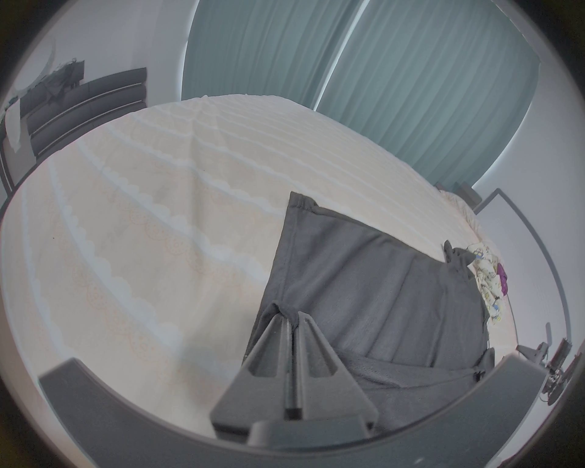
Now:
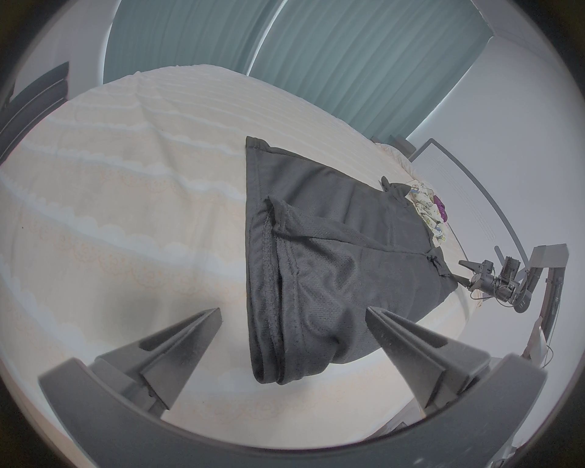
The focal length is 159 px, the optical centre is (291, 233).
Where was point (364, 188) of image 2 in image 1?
[423, 262]
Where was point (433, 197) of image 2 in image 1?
[497, 266]
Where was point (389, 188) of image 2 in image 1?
[452, 256]
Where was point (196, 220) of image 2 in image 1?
[202, 301]
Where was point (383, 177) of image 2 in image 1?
[446, 242]
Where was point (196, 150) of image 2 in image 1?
[231, 203]
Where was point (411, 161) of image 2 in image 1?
[476, 213]
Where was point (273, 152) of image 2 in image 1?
[319, 213]
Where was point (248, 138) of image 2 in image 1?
[292, 194]
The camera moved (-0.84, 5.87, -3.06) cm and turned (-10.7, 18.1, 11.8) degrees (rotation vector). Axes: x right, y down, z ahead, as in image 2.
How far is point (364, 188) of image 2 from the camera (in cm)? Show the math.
In image 1: (423, 262)
Lens distortion: too large to triangulate
Depth by eye ≈ 31.4 cm
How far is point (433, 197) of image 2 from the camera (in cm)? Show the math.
In image 1: (497, 266)
Lens distortion: too large to triangulate
Depth by eye ≈ 57.7 cm
